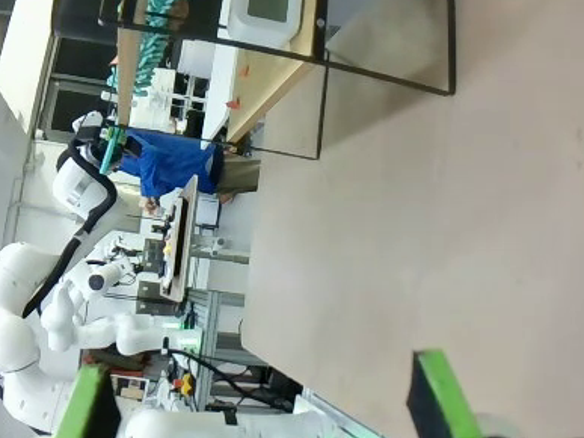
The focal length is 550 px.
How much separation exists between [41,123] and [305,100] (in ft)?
16.523

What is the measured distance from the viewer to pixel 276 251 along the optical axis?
1.086 metres

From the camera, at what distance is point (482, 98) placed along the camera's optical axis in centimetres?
49.6

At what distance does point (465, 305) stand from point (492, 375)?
0.077 m

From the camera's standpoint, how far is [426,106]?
597 millimetres

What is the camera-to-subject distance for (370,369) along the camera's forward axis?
63.6 cm

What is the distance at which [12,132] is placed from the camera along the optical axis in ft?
16.243

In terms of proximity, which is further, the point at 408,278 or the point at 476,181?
the point at 408,278

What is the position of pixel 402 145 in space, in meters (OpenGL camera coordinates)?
(0.134, 0.088, -0.645)

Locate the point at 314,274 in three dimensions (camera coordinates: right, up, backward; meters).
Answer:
(0.037, -0.088, -0.866)

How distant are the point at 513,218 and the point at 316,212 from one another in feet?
1.618

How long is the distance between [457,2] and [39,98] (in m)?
5.557

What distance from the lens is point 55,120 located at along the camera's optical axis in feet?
17.401

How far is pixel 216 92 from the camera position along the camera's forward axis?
2281mm

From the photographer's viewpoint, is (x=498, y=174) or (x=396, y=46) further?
(x=396, y=46)

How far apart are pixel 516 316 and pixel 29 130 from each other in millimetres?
5712

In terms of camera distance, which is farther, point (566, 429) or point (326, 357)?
point (326, 357)

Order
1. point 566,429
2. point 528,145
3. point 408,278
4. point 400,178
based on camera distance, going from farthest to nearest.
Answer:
point 400,178 > point 408,278 > point 528,145 > point 566,429

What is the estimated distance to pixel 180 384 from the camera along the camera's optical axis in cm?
254.4

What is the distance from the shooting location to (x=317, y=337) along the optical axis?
81.2 centimetres

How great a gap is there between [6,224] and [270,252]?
4994mm

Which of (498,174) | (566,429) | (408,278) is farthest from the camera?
(408,278)

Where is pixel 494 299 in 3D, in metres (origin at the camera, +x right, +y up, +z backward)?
(0.175, -0.069, -0.444)
